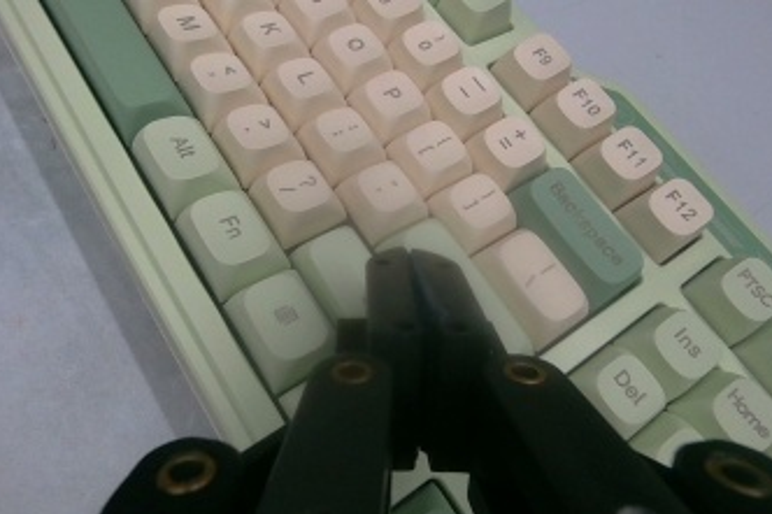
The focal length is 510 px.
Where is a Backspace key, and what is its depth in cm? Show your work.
Position in the image: (577, 233)
Edges: (534, 177), (622, 292)
Size in pixels = √((622 − 534)² + (292 − 177)²) = 145 px
True size ≈ 3.5 cm
Depth = focal length × true size / size in pixels = 510 × 3.5 / 145 = 12.3 cm
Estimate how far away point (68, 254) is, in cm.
12.8
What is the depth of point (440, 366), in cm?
7.6
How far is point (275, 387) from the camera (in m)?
0.103
